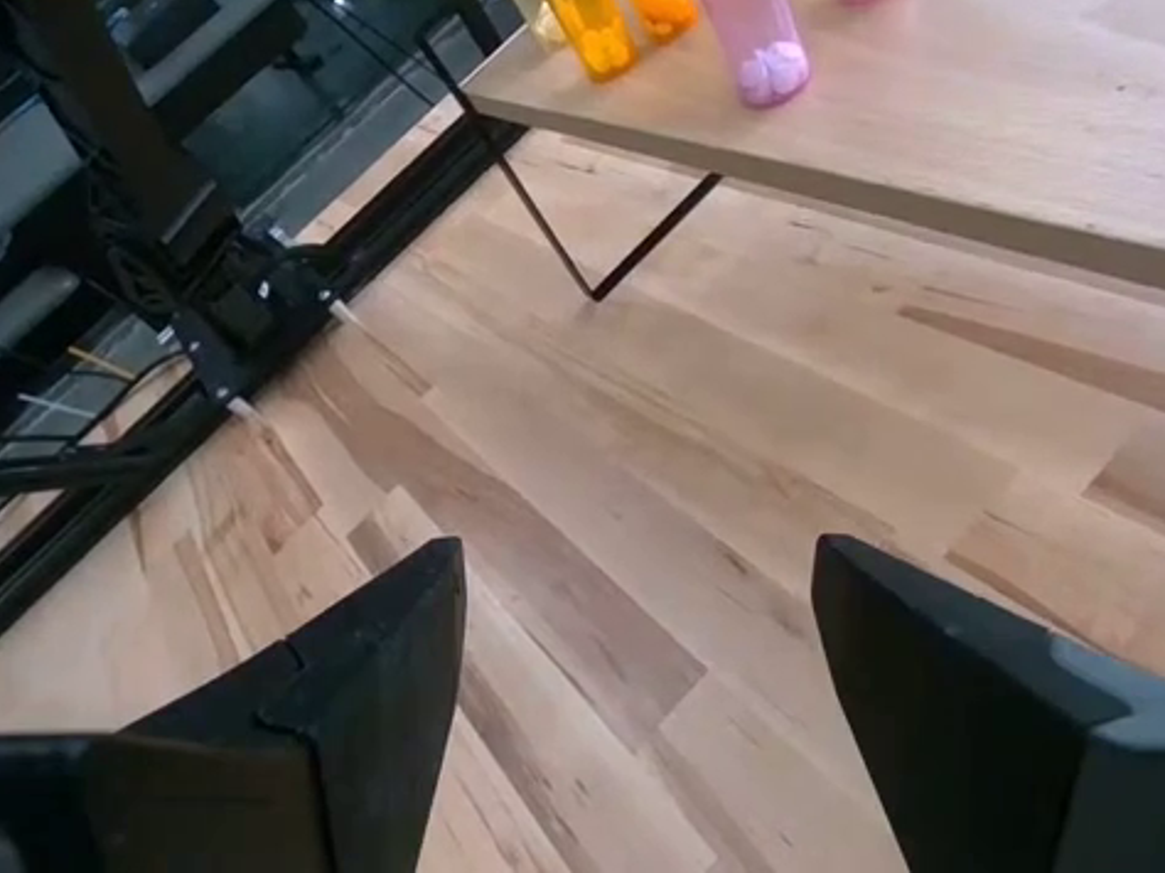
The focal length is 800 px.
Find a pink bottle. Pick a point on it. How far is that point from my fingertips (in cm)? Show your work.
Where the fingertips would meet: pixel (654, 566), depth ≈ 10.9 cm
Pink bottle: pixel (760, 82), depth ≈ 24.8 cm
Ahead = object depth - fingertip depth = 24.8 - 10.9 = 13.9 cm
Right of the fingertips ≈ 4.7 cm
Down from the fingertips ≈ -12.7 cm
Total distance = sqrt(ahead^2 + right^2 + down^2) = sqrt(13.9^2 + 4.7^2 + (-12.7)^2) = 19.4 cm
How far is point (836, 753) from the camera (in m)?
0.270
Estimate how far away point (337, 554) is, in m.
0.460
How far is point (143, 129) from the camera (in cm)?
49.5
